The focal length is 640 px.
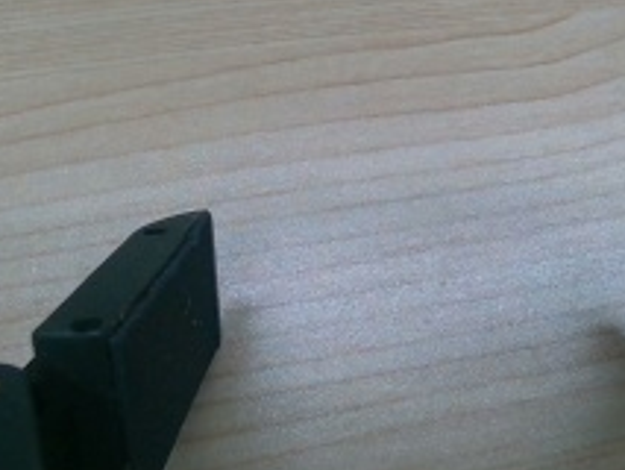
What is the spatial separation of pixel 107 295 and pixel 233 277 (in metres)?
0.046

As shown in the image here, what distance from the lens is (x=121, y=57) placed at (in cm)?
14.2

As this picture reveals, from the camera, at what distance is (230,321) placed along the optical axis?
4.45 inches

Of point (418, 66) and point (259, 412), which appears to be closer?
point (259, 412)

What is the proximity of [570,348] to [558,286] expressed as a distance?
0.011 metres

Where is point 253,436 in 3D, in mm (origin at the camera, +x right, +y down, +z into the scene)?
(-9, 32, 104)

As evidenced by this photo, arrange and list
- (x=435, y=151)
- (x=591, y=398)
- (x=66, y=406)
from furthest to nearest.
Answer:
(x=435, y=151), (x=591, y=398), (x=66, y=406)

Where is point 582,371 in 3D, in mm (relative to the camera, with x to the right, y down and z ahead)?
(45, 23, 104)

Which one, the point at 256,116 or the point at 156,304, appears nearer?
the point at 156,304

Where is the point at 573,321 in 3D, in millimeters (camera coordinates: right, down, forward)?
(45, 15, 107)

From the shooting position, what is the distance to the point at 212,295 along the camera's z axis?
0.092 meters

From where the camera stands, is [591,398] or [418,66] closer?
[591,398]

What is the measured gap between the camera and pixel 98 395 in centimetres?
6.6

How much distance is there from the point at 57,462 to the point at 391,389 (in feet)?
0.178

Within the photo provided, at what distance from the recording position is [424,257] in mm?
115

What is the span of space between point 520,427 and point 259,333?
0.151 feet

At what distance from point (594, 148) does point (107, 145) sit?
0.098 m

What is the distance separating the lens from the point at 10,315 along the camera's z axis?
0.382ft

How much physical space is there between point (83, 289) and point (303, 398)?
0.148 feet

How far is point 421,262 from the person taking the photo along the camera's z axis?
11.5 centimetres

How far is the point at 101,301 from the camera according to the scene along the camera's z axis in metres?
0.071

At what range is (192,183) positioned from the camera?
126 mm

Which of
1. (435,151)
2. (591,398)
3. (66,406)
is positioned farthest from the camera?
(435,151)
